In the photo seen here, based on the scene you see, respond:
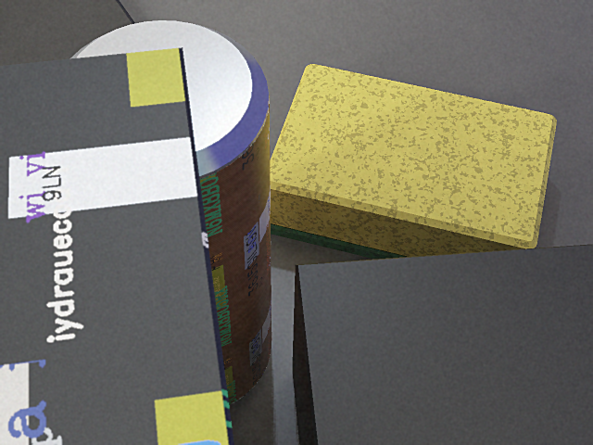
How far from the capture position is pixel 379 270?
0.898ft

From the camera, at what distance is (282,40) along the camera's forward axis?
42.5cm

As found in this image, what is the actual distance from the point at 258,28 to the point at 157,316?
0.308m

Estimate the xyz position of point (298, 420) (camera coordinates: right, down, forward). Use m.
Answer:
(0.001, 0.065, 0.310)

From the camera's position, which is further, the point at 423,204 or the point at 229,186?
the point at 423,204

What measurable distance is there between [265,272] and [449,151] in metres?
0.104

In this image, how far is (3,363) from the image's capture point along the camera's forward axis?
13.4 cm

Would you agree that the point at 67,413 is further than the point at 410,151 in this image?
No

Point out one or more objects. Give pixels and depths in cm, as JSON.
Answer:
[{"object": "sponge", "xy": [407, 169], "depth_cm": 34.4}]

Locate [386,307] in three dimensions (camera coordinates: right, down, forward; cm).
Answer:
(2.5, 2.4, 26.7)

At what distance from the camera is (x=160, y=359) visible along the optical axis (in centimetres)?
13.5

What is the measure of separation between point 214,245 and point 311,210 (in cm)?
10.7

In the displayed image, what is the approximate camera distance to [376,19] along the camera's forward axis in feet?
1.424

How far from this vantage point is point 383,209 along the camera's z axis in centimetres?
33.4

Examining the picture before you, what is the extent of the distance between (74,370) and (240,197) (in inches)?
4.12

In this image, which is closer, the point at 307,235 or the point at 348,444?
the point at 348,444

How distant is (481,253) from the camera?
0.910 feet

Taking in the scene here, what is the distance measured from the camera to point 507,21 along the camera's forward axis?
43.5cm
